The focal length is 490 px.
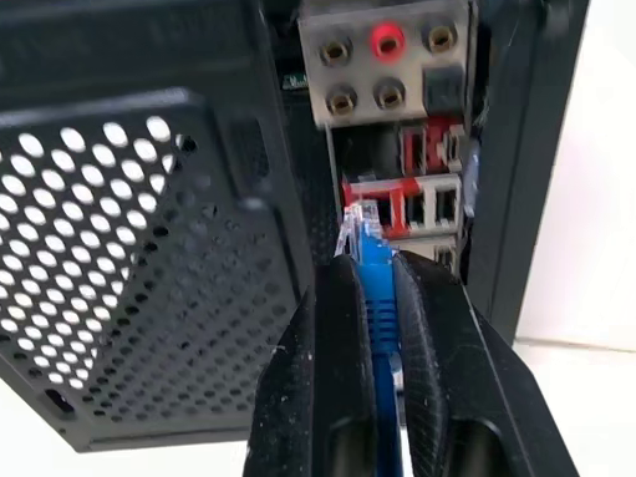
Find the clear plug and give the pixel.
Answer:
(360, 231)

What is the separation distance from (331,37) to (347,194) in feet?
0.150

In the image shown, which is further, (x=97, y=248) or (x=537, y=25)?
(x=97, y=248)

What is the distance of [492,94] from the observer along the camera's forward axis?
0.108 metres

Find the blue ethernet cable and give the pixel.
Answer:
[377, 336]

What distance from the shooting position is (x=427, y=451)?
0.064 metres

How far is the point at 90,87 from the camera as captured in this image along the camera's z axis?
0.108 metres

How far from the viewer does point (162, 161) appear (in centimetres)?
12.1

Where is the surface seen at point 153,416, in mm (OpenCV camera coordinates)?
(-66, 71, 198)

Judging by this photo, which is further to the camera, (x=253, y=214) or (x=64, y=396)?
(x=64, y=396)

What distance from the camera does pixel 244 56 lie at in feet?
0.342

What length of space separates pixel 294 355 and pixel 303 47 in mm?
70

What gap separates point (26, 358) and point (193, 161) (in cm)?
10.8

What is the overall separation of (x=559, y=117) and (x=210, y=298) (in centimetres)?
10.8

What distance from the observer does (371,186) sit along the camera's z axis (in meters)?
0.136

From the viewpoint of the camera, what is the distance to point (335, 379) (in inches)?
2.45

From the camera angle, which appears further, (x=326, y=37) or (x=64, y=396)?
(x=64, y=396)

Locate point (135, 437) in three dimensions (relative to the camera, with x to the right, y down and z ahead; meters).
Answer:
(-0.077, 0.084, 0.209)

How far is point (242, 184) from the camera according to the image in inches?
4.95
